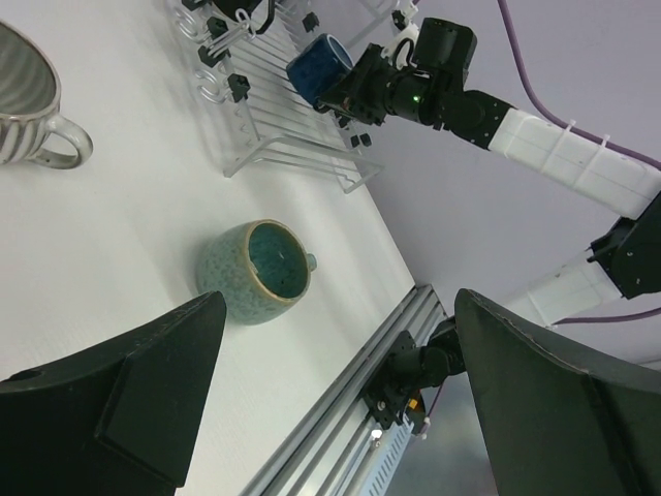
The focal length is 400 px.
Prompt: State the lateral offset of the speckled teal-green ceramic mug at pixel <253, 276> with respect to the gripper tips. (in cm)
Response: left by 7.9 cm

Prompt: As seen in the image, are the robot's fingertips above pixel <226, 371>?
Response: yes

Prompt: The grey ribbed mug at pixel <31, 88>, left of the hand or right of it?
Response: left

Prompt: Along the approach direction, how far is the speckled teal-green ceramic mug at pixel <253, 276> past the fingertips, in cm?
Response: 14.1 cm

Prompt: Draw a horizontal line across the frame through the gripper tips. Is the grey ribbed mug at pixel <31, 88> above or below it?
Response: above

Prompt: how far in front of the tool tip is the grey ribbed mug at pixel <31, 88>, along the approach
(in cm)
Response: 21.0 cm

